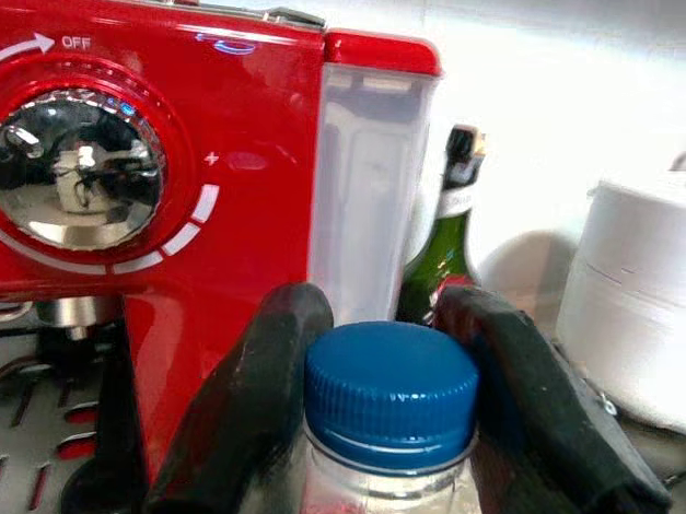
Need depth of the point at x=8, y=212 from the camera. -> 13 cm from the camera.
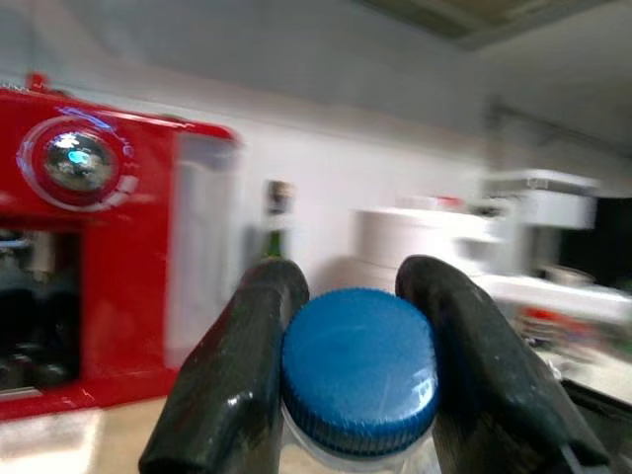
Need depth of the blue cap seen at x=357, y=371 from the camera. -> 7 cm from the camera.
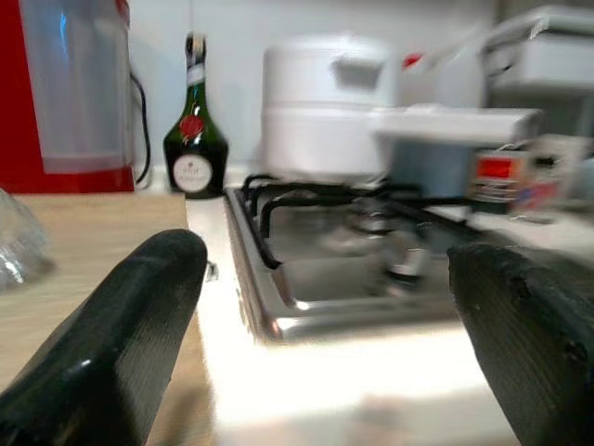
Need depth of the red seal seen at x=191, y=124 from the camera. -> 56 cm from the camera.
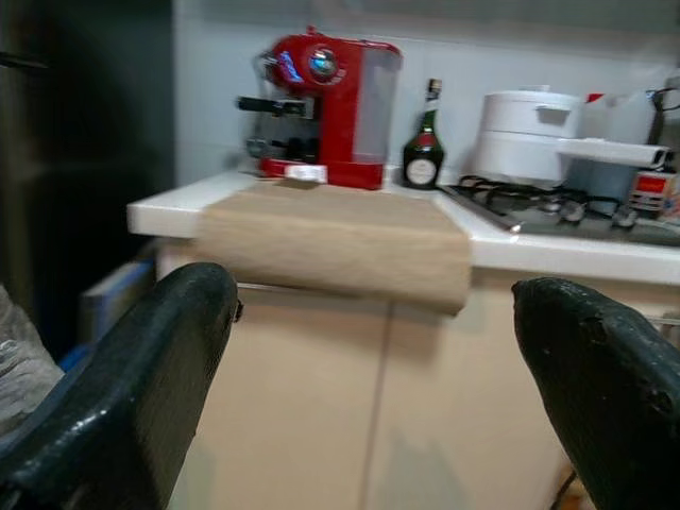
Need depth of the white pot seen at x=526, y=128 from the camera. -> 79 cm from the camera.
